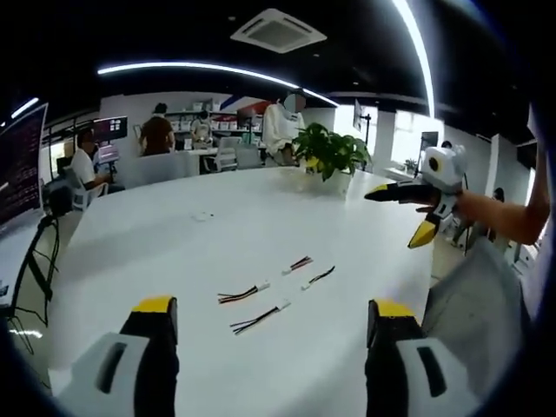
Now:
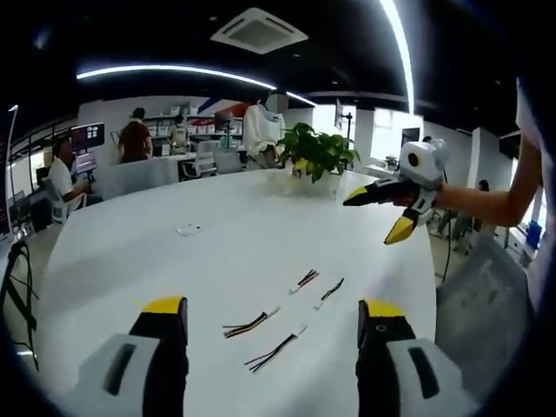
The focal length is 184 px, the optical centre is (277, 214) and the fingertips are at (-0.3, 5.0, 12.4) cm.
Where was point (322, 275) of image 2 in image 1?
[315, 262]
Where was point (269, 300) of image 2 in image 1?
[261, 277]
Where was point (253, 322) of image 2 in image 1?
[244, 293]
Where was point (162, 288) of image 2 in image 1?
[169, 265]
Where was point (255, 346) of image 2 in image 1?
[242, 313]
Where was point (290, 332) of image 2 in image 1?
[275, 305]
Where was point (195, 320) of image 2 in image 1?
[194, 291]
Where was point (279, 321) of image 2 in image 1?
[267, 294]
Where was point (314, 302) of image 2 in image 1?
[302, 284]
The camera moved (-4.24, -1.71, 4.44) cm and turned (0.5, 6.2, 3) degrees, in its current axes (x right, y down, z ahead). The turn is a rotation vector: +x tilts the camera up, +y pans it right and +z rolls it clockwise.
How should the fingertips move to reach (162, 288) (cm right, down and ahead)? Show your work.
In image 1: (169, 265)
Lens distortion: too large to triangulate
Estimated depth: about 26.0 cm
Right of the camera: about -20.4 cm
Down from the camera: about 13.2 cm
Offset = (right, down, depth) - fingertips = (-20.4, 13.2, 26.0) - (-0.3, 5.0, 12.4) = (-20.1, 8.2, 13.6) cm
Between the fingers? no
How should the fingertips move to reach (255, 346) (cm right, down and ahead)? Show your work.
In image 1: (242, 313)
Lens distortion: large, but it mostly cancels out here
Without the rotation = (242, 313) rotated by (-0.5, -6.2, -3) degrees = (226, 320)
Shift in x = 226 - 255 = -29 px
Pixels from centre = 226 - 277 = -51 px
Depth = (focal length * move right - pixels from centre * move ahead) / shift = (184 * (-4.24) - (-51) * 4.44) / (-29) = (-780.16 - (-226.44)) / (-29) = -553.72 / (-29) = 19.1 cm
Right of the camera: about -2.7 cm
Down from the camera: about 16.9 cm
Offset = (right, down, depth) - fingertips = (-2.7, 16.9, 19.1) - (-0.3, 5.0, 12.4) = (-2.4, 11.9, 6.7) cm
Between the fingers? no
